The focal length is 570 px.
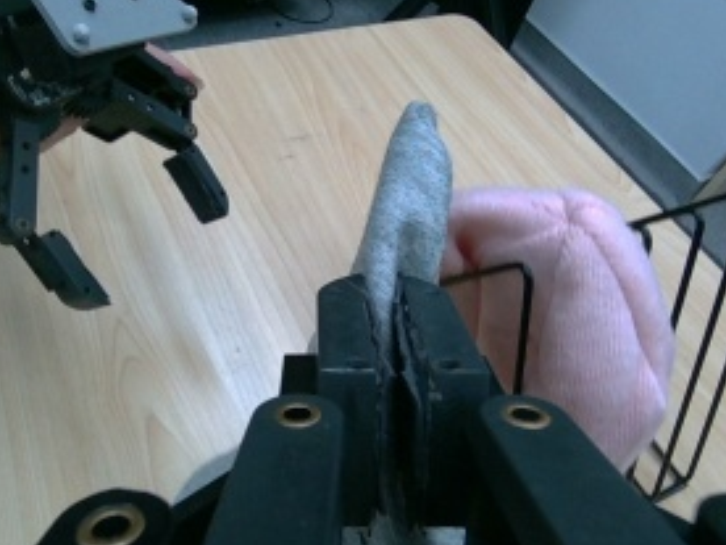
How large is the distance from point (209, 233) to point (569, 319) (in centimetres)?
28.5

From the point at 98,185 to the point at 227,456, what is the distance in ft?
0.778

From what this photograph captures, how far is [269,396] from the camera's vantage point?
1.160 ft

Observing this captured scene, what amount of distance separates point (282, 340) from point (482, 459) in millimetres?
319

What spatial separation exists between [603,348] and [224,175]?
1.095 ft

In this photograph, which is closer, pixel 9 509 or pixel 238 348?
pixel 9 509

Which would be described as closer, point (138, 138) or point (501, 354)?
point (501, 354)

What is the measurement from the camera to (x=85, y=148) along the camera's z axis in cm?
44.9

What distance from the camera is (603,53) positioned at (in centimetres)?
157.5

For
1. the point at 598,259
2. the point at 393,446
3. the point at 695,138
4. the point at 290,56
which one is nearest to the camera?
the point at 393,446

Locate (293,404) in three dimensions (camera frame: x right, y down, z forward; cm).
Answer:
(-0.9, 1.7, 7.1)

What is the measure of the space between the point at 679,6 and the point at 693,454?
4.365 feet

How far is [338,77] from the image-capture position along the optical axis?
0.564 metres

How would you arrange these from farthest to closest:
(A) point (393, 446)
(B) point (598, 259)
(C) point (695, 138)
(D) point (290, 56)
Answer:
(C) point (695, 138) → (D) point (290, 56) → (B) point (598, 259) → (A) point (393, 446)

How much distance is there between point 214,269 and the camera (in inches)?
15.86

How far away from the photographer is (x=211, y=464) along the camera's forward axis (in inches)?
12.66

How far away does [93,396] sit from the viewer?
332 mm

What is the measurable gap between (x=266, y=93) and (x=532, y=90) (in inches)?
11.04

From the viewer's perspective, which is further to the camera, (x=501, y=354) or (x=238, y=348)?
(x=238, y=348)

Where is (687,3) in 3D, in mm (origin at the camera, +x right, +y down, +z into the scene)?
(738, -611, 1355)

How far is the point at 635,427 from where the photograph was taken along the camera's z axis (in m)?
0.223

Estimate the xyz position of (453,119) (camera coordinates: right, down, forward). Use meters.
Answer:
(0.086, -0.146, 0.558)

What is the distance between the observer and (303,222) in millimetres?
444
